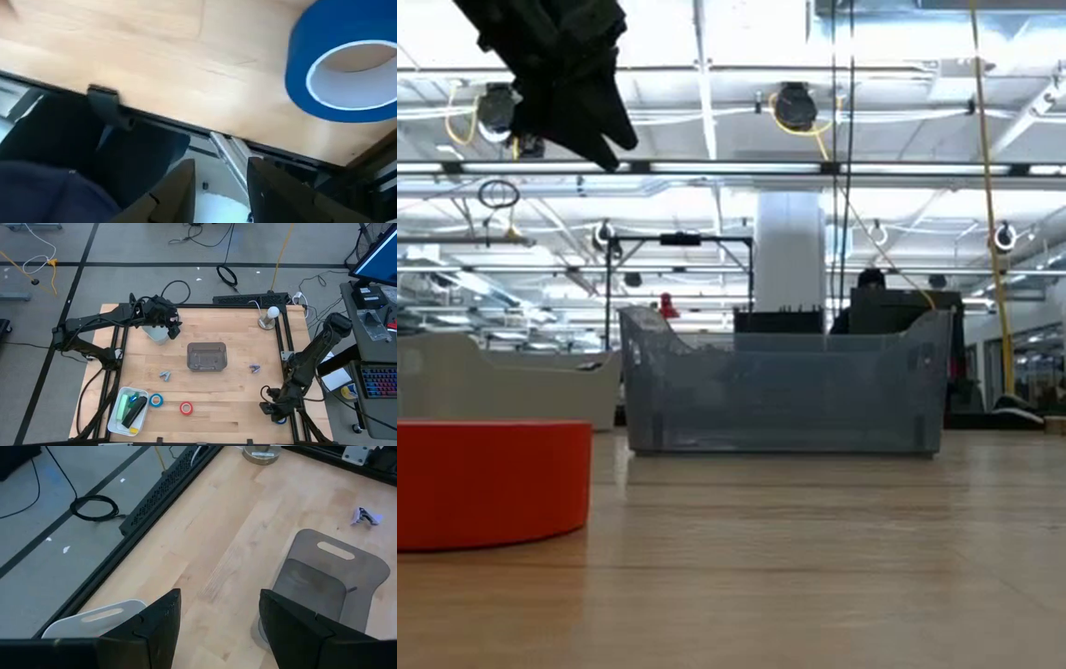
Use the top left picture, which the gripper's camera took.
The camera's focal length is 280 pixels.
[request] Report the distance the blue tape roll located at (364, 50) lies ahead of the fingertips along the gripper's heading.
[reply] 4.1 centimeters
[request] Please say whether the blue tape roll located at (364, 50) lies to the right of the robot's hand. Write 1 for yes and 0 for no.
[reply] 1
